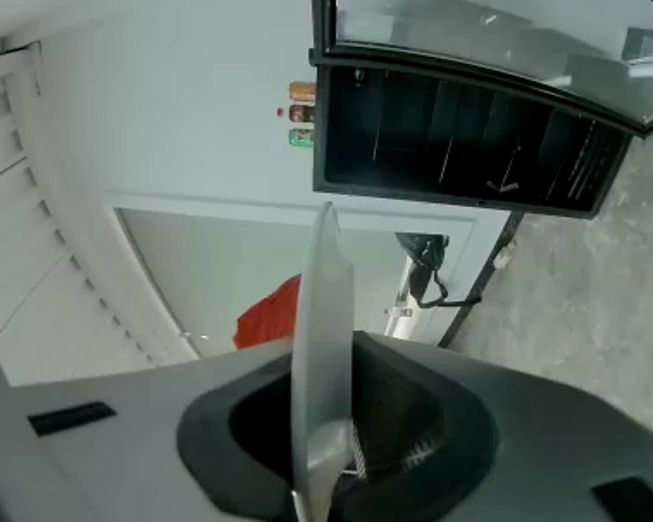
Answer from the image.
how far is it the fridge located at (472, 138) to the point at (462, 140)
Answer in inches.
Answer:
Roughly 1.7 inches in a straight line.
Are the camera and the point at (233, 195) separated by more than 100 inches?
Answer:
No.
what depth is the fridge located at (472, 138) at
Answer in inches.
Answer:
Roughly 32.2 inches.
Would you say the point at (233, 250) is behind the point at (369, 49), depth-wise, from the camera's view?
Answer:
Yes.
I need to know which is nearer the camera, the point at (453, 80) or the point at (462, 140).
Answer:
The nearer one is the point at (453, 80).
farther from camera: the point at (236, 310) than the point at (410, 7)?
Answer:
Yes.
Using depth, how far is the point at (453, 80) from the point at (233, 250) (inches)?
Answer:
~61.4 inches
